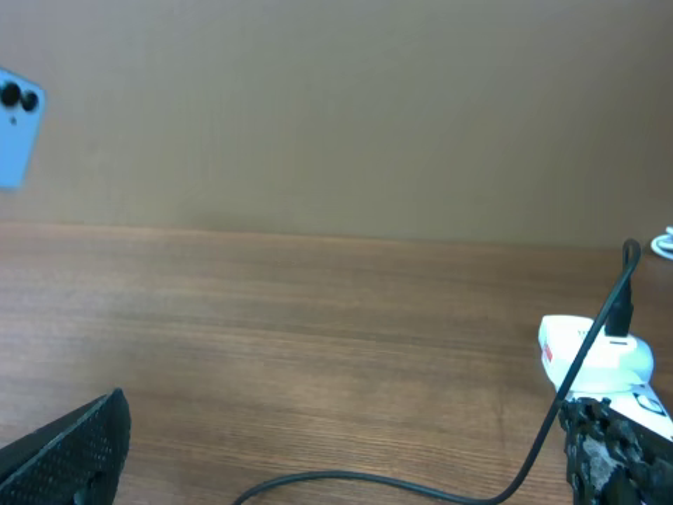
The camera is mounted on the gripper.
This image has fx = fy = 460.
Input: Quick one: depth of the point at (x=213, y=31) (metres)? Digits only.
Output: 0.560
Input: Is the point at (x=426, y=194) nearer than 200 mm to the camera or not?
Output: no
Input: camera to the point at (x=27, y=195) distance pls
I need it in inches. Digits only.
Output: 27.8
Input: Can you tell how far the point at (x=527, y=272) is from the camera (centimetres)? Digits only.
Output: 53.7
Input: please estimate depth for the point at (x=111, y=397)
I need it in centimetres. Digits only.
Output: 9.1
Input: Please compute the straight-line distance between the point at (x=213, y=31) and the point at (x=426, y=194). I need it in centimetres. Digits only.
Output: 33.7
